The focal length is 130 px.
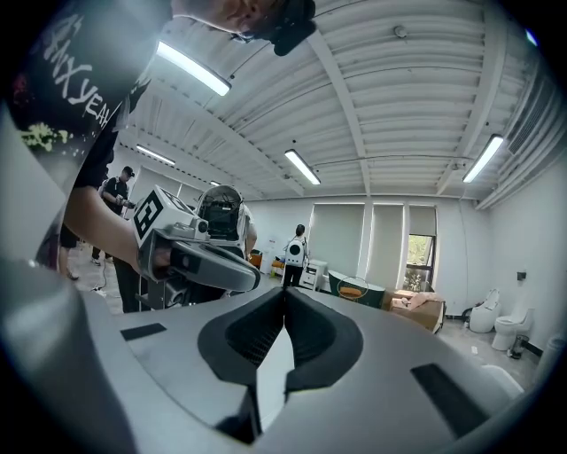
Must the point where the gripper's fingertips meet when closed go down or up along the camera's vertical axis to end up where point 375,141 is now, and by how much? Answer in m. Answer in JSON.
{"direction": "up", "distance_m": 1.320}

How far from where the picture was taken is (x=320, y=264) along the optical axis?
308.8 cm

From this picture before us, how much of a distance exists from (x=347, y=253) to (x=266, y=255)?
2.430 meters

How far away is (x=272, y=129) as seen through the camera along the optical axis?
190.6 centimetres

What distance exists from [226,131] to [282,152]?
1106 mm

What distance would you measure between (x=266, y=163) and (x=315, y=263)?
2.556 meters

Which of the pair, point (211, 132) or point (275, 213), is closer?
point (211, 132)

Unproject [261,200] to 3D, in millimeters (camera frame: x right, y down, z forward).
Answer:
(-808, -911, 4908)

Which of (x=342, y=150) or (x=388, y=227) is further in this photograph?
(x=388, y=227)

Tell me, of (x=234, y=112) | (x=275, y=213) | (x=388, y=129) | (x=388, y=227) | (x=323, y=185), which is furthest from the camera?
(x=275, y=213)

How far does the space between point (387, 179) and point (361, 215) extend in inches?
43.42

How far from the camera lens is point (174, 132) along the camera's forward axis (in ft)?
6.831

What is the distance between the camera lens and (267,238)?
174.51 inches

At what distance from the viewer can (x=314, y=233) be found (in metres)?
3.715

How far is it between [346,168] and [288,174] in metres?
1.409

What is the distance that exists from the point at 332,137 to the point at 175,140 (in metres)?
3.445

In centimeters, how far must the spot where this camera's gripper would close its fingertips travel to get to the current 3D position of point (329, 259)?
357.9

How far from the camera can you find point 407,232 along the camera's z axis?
244.0cm

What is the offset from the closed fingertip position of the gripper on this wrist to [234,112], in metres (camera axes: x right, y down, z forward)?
(-0.737, -1.767, 1.499)

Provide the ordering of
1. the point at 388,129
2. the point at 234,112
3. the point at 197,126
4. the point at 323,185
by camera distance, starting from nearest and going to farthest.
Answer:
the point at 388,129 < the point at 234,112 < the point at 197,126 < the point at 323,185

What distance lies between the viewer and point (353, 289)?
2.031 metres

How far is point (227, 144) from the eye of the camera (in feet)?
8.067

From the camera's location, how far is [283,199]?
4.411m

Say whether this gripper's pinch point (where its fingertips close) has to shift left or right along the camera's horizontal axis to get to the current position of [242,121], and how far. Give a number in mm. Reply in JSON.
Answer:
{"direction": "left", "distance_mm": 658}

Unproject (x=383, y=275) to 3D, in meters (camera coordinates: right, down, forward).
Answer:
(2.308, 1.160, 2.577)

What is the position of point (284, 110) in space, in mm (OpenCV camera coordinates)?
(19, -1569, 1500)

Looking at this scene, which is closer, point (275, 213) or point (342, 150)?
point (342, 150)
